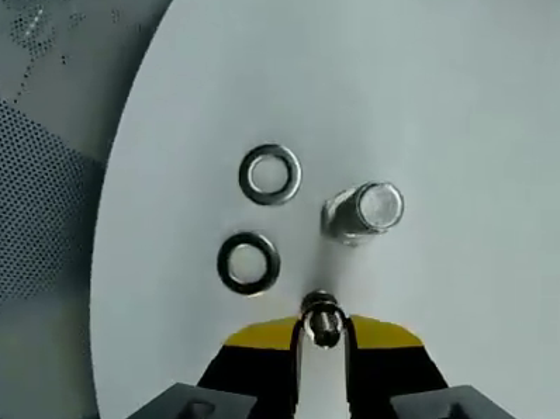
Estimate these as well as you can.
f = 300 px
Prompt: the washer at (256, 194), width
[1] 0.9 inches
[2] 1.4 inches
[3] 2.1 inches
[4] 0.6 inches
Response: 2

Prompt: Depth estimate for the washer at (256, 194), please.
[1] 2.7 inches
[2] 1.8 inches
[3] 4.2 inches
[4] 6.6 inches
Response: 4

